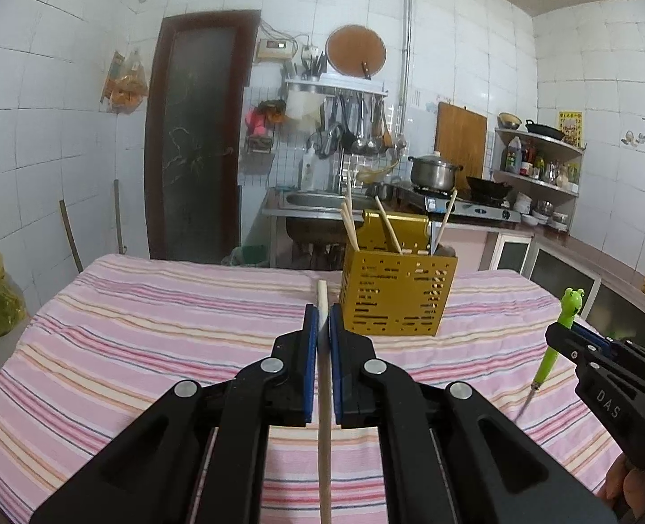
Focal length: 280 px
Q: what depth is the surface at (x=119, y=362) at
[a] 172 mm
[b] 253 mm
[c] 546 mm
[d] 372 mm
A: b
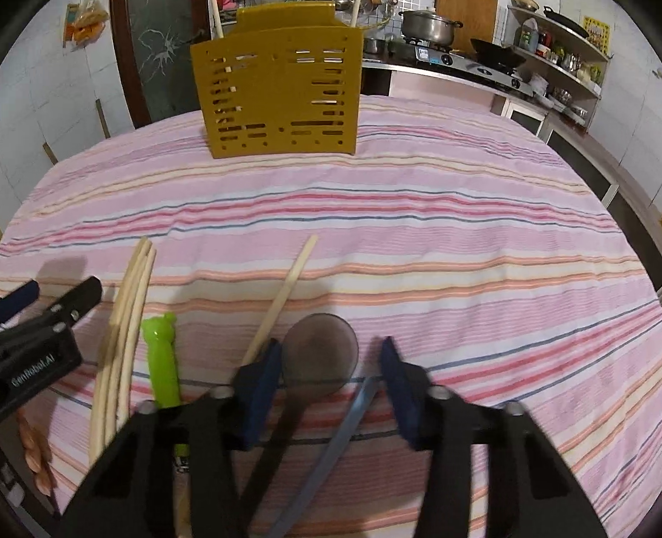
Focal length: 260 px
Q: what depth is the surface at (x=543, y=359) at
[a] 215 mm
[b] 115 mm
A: b
